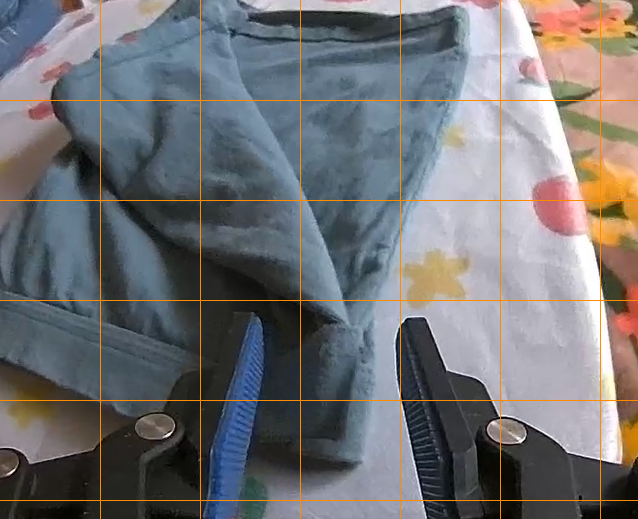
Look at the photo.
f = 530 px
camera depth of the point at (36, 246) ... 21 cm
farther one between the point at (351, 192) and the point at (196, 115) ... the point at (196, 115)
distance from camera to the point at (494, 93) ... 24 cm
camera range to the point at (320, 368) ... 15 cm
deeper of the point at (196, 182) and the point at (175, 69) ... the point at (175, 69)
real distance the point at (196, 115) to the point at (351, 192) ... 9 cm
